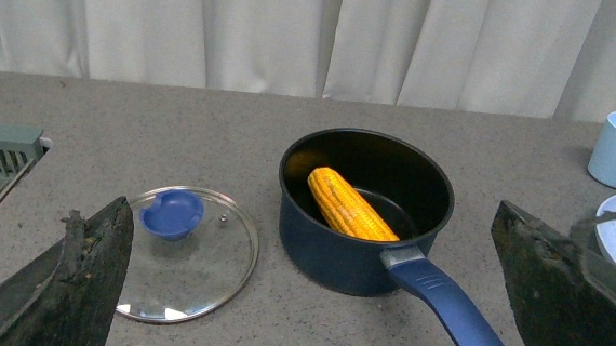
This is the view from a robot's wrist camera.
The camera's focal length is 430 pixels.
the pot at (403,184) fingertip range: 0.41 m
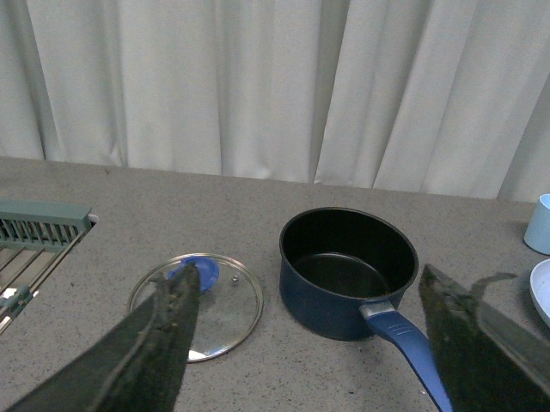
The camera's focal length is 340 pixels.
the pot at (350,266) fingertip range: 0.43 m
